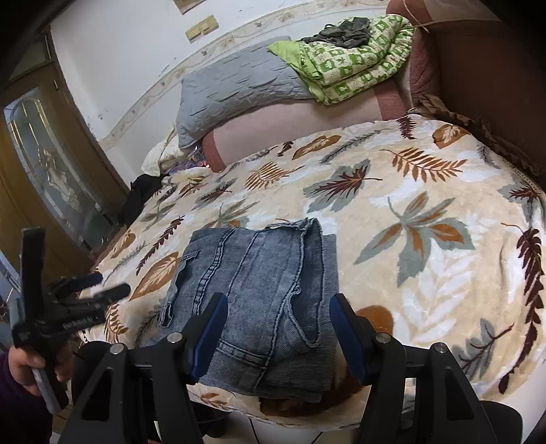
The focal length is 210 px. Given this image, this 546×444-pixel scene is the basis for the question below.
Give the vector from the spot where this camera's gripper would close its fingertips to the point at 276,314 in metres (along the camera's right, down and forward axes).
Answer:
(-0.001, 0.033, 0.062)

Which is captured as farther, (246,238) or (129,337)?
(129,337)

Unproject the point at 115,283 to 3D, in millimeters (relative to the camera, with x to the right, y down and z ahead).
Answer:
(-462, 122, 463)

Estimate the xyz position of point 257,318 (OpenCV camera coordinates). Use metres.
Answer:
(-0.019, 0.076, 0.197)

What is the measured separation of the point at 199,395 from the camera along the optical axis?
0.655 ft

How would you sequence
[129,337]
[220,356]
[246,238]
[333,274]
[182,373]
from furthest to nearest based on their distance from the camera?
[129,337] > [246,238] > [333,274] > [220,356] > [182,373]

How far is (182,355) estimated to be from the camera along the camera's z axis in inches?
2.69

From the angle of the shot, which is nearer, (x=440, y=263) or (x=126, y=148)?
(x=440, y=263)

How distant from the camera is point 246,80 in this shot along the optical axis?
577 millimetres

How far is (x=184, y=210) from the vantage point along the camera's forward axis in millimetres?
614

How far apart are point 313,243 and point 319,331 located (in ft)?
0.358

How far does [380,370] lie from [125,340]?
1.446 feet

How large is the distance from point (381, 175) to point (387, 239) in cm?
16.6

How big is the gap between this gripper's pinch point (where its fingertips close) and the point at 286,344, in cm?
6.5

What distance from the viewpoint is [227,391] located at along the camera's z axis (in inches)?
7.55

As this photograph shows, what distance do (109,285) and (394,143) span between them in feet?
2.855

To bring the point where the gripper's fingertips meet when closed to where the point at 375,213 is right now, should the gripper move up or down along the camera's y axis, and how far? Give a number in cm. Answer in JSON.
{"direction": "up", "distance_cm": 7.7}

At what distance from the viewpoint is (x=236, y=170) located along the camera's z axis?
675mm

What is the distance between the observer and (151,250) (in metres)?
0.502

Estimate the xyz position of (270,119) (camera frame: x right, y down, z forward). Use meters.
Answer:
(-0.024, -0.431, 0.654)

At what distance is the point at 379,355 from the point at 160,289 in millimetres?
394

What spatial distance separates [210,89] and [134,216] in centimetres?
65.9

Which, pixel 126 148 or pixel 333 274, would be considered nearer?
pixel 333 274

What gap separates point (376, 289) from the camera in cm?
19.9

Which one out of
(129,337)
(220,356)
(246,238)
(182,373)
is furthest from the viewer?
(129,337)

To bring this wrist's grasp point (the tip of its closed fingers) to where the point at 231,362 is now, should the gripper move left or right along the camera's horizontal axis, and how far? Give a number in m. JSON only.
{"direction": "left", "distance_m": 0.043}

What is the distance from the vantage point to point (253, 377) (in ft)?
0.503
